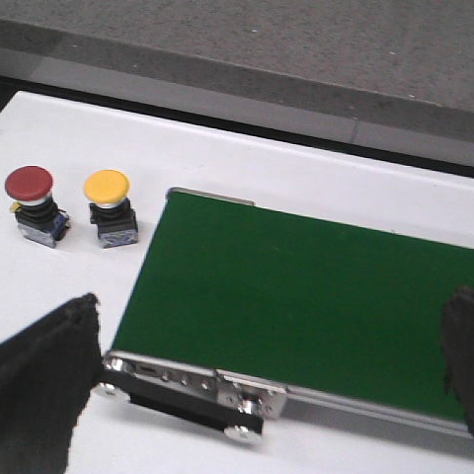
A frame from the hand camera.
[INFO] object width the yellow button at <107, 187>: 3.7cm
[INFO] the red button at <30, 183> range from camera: 41.7cm
